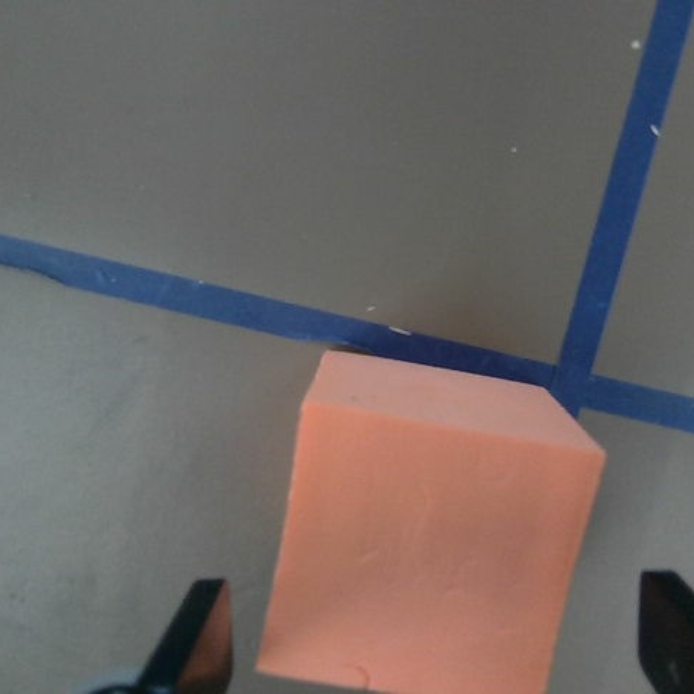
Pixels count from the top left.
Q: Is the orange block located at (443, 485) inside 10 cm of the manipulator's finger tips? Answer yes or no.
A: Yes
